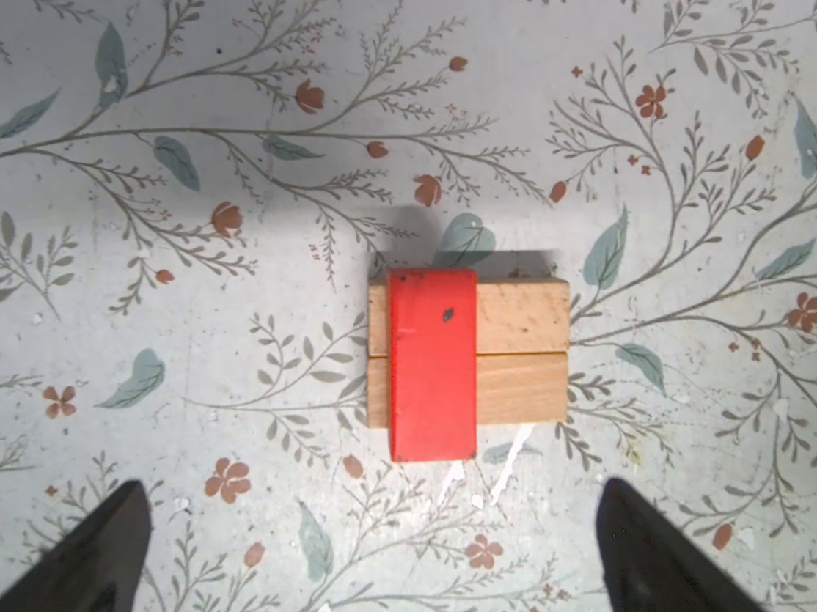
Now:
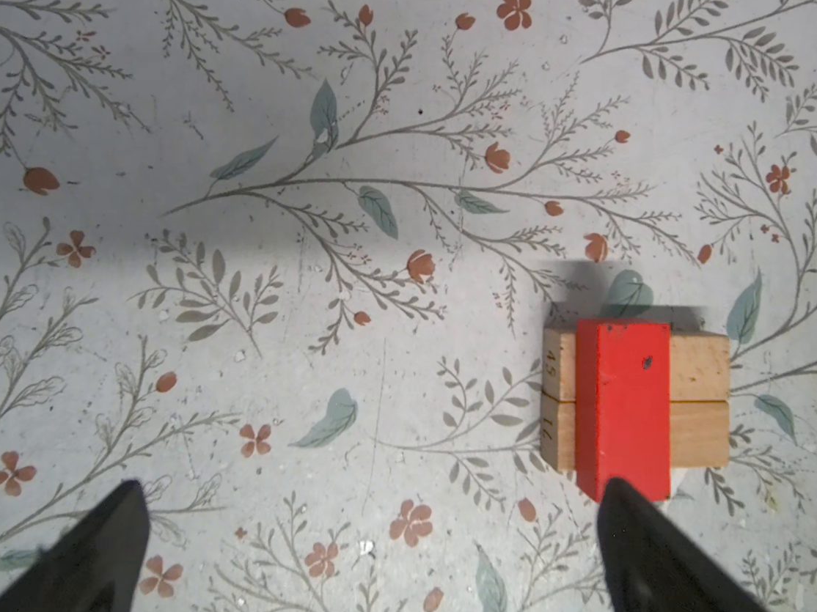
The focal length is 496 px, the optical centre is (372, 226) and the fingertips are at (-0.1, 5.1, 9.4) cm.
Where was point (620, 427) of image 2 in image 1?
[417, 383]
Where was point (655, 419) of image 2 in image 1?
[459, 374]
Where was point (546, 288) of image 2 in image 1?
[370, 237]
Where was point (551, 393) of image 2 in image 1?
[368, 347]
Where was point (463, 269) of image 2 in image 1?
[275, 220]
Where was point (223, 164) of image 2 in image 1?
[4, 121]
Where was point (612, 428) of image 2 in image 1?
[409, 384]
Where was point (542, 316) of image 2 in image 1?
[365, 268]
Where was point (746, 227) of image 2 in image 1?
[610, 159]
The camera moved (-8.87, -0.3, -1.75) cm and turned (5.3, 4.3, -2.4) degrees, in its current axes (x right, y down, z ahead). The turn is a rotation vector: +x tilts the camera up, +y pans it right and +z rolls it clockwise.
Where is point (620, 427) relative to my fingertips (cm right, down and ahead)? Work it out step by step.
Same point in image 1: (417, 383)
Lens distortion: small
Corrected for the turn = (417, 383) rotated by (-5.3, -4.3, 2.4) degrees = (373, 436)
Parallax in x = 373 - 620 = -247 px
Pixels from centre = 373 - 372 = 1 px
Depth = (focal length * move right - pixels from centre * move ahead) / parallax = (496 * (-8.87) - 1 * (-1.75)) / (-247) = (-4399.52 - (-1.75)) / (-247) = -4397.77 / (-247) = 17.8 cm
Right of the camera ~ 8.9 cm
Down from the camera ~ 6.8 cm
From the fingertips = (right, down, depth) - fingertips = (8.9, 6.8, 17.8) - (-0.1, 5.1, 9.4) = (9.0, 1.7, 8.4) cm
If I closed now, would that point be between the fingertips? no
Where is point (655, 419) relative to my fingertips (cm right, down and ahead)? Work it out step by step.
Same point in image 1: (459, 374)
Lens distortion: small
Corrected for the turn = (459, 374) rotated by (-5.3, -4.3, 2.4) degrees = (416, 427)
Parallax in x = 416 - 655 = -239 px
Pixels from centre = 416 - 372 = 44 px
Depth = (focal length * move right - pixels from centre * move ahead) / parallax = (496 * (-8.87) - 44 * (-1.75)) / (-239) = (-4399.52 - (-77)) / (-239) = -4322.52 / (-239) = 18.1 cm
Right of the camera ~ 10.4 cm
Down from the camera ~ 6.6 cm
From the fingertips = (right, down, depth) - fingertips = (10.4, 6.6, 18.1) - (-0.1, 5.1, 9.4) = (10.5, 1.5, 8.7) cm
If I closed now, would that point be between the fingertips? no
